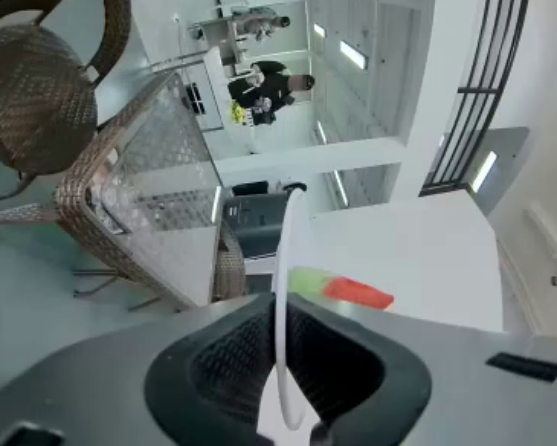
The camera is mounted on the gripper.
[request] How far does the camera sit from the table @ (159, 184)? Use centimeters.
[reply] 57.6 cm from the camera.
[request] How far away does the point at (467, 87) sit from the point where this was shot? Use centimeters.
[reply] Estimated at 175.3 cm.
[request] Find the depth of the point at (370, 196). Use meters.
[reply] 4.259 m, roughly.
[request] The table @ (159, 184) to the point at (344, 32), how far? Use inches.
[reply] I get 176.8 in.
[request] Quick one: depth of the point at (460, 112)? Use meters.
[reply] The depth is 2.033 m.
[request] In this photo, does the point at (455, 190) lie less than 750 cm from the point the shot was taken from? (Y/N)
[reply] Y
